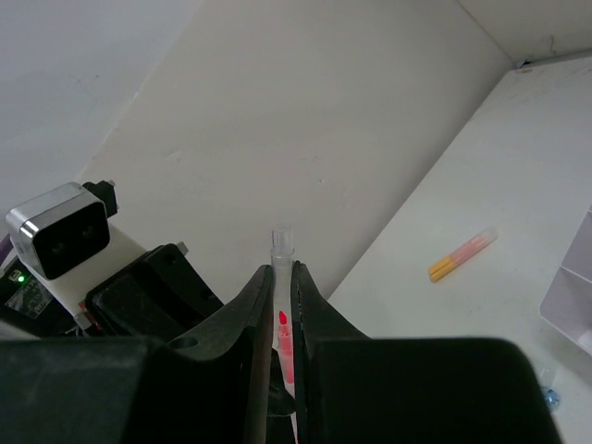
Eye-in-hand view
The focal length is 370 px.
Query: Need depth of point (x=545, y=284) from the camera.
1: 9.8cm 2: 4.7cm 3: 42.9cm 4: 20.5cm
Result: 3
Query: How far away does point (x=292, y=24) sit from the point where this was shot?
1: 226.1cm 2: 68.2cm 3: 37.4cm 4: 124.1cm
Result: 2
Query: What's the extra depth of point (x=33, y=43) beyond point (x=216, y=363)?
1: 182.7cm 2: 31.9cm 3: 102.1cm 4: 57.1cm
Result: 4
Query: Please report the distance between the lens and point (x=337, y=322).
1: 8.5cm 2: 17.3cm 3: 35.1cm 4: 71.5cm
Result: 1
